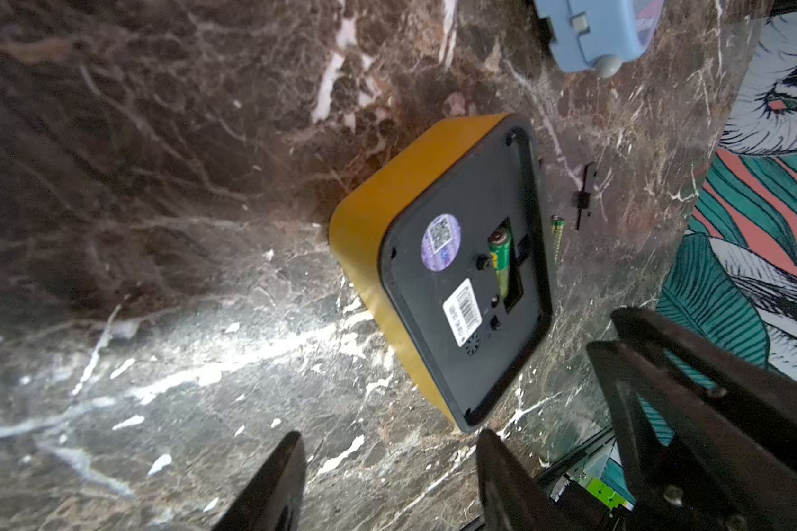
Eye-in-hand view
**Question:** How far off is the yellow alarm clock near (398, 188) from the fingertips in each gripper direction, in centimetres?
**Answer:** right by 0.4 centimeters, up by 5.7 centimeters and forward by 6.4 centimeters

